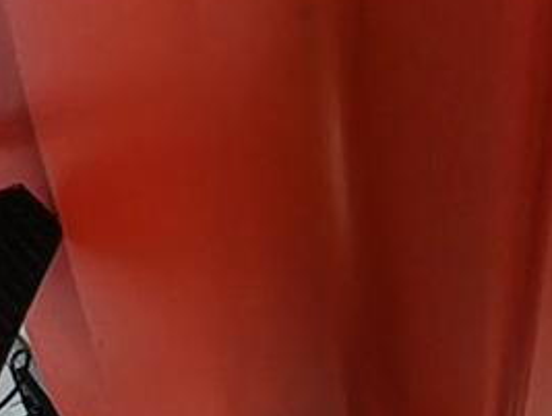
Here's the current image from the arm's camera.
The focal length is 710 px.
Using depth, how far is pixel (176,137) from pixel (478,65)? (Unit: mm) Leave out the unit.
43
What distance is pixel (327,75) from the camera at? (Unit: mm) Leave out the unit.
61
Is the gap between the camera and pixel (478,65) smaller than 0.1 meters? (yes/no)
Yes.
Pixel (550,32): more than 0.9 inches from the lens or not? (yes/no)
Yes.
